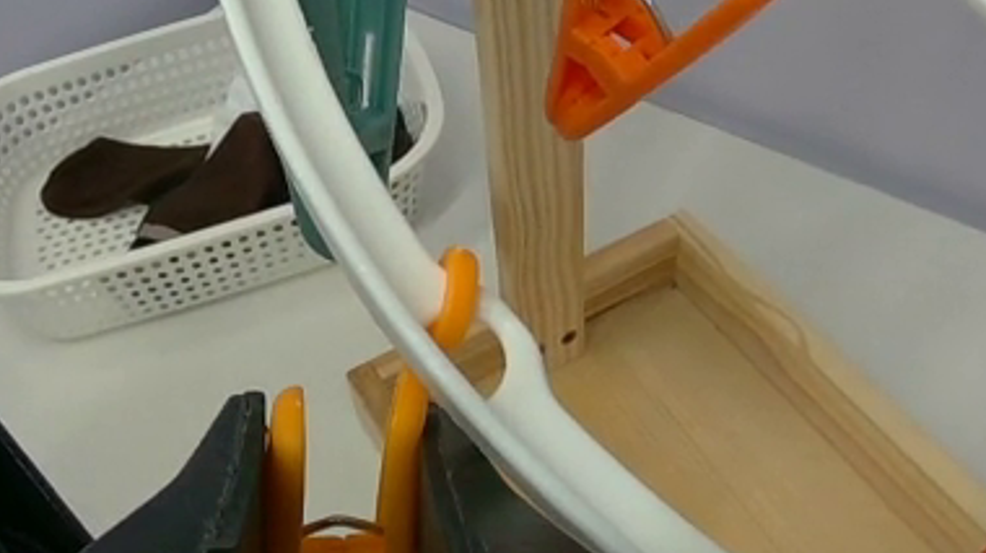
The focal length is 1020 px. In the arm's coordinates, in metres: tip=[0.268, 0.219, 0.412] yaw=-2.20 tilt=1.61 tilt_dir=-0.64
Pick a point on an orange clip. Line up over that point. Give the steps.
Orange clip: pixel (618, 53)
Where the gripper would land: (343, 423)
Error right in the picture ~ 0.049 m
Error up in the picture ~ 0.059 m
Picture right, in the arm's axes = (cos(yaw), sin(yaw)) = (cos(-2.20), sin(-2.20)) = (-0.589, -0.808)
Picture up, in the arm's axes = (-sin(yaw), cos(yaw)) = (0.808, -0.589)
Move = error right * picture right + error up * picture up = 0.049 * (-0.589, -0.808) + 0.059 * (0.808, -0.589) = (0.019, -0.074) m
Target = tip + move = (0.268, 0.219) + (0.019, -0.074) = (0.287, 0.145) m
Length of the move = sqrt(0.019**2 + (-0.074)**2) = 0.076 m
Lined up before the move (within 0.02 m)? 0.076 >= 0.02, so no
